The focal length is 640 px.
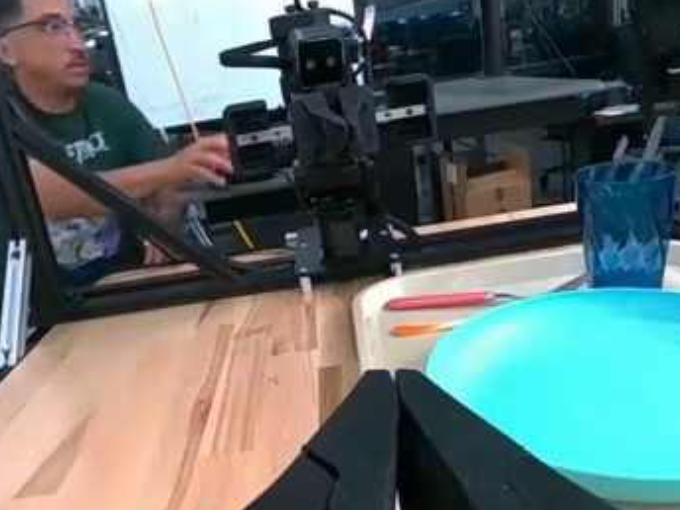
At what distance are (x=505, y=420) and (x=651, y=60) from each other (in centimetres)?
230.3

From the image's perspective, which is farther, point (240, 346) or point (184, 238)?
point (184, 238)

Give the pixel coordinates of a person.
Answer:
[70, 107]

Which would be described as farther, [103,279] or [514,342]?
[103,279]

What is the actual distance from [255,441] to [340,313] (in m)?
0.227

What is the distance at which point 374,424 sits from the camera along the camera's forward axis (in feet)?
0.266

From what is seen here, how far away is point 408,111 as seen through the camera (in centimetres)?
61.4

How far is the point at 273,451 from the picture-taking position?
0.438 meters

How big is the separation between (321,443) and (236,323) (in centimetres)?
60.7

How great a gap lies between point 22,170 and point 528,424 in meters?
0.585

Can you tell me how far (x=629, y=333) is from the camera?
48.7 centimetres

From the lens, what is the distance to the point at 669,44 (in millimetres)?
2302

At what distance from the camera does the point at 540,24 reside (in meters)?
3.436

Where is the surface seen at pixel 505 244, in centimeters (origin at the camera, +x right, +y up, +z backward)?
(19.7, 1.2, -76.5)

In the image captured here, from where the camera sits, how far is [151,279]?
0.796 metres

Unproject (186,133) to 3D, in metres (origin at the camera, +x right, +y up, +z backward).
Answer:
(-0.715, 0.565, -3.013)

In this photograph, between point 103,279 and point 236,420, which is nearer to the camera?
point 236,420

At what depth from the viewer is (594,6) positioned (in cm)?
338.9
